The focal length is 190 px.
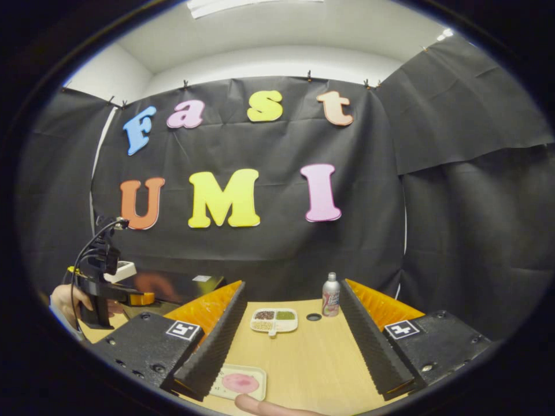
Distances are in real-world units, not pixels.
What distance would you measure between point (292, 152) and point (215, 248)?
620 mm

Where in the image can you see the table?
[312, 358]

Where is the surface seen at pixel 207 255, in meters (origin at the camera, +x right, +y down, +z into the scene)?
(-0.330, 0.249, 0.802)

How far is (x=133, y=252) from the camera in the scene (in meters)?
0.739

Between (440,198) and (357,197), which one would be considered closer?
(440,198)

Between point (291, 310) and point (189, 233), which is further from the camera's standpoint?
point (189, 233)

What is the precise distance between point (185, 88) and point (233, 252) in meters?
1.155

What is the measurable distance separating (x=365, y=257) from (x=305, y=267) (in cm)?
30.6

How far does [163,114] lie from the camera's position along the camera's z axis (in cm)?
80.2

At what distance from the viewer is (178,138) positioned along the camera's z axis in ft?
2.729

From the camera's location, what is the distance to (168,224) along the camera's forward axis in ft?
2.608

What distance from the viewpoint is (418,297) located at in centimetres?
60.5

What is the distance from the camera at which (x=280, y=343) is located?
39.7 centimetres

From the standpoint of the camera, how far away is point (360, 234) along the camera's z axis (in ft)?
2.722

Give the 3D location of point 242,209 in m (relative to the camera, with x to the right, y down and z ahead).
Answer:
(-0.158, 0.007, 0.830)

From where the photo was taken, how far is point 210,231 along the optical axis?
0.812 meters

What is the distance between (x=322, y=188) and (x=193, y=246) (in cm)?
67.7
